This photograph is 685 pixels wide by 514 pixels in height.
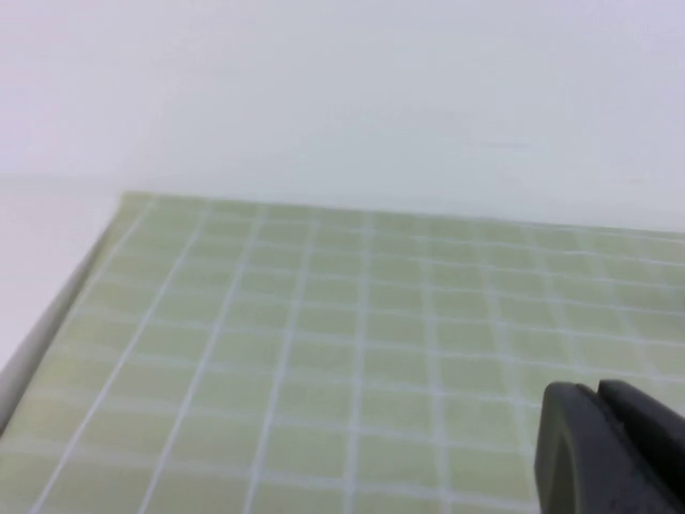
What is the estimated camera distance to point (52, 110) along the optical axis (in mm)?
581

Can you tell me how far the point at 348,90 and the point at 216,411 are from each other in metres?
0.306

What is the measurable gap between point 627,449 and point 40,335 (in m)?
0.420

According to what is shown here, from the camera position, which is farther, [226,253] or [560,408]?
[226,253]

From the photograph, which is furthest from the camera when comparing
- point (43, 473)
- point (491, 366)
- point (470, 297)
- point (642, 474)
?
point (470, 297)

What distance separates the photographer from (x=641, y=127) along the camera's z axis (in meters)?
0.563

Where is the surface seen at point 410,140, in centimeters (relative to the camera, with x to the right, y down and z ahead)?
(6.5, -11.2, 57.9)

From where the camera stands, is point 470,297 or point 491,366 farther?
point 470,297

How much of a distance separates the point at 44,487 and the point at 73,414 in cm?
5.1

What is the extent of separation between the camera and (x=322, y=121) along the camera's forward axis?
0.572m

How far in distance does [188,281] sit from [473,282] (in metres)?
0.224

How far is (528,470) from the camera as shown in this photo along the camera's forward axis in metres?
0.356

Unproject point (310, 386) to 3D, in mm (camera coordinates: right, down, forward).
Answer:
(-17, 75, 402)

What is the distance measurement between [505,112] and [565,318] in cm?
19.0

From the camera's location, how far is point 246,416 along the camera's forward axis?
377mm

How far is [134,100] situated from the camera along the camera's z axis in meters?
0.571

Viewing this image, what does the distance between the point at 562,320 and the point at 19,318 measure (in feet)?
1.255

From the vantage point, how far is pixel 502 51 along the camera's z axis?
1.745 feet

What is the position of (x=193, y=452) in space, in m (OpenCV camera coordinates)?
(-0.078, 0.101, 0.351)

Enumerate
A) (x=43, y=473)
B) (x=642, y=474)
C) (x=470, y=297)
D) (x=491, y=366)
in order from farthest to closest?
(x=470, y=297) > (x=491, y=366) > (x=43, y=473) > (x=642, y=474)

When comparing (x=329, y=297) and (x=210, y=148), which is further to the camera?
(x=210, y=148)

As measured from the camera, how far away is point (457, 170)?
593 mm

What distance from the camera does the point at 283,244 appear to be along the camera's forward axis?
0.550 meters
